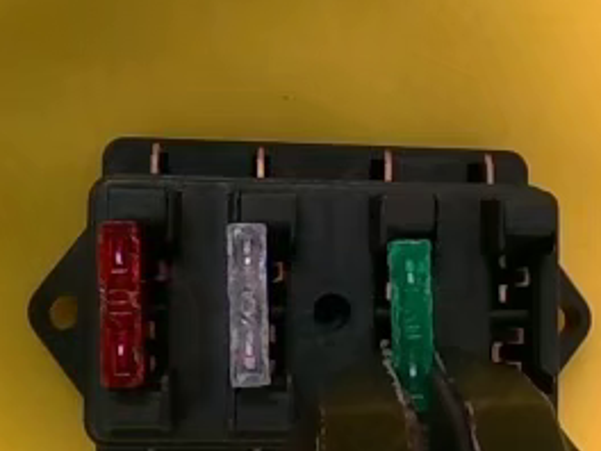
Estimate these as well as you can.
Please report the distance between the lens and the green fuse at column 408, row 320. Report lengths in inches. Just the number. 4
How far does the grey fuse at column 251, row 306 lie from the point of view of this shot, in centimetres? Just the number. 11
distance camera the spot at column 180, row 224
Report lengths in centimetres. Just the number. 12
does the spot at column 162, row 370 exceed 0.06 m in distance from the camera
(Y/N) Y.
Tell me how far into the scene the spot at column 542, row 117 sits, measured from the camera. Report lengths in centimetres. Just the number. 15
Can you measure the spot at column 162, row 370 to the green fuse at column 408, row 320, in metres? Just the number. 0.03
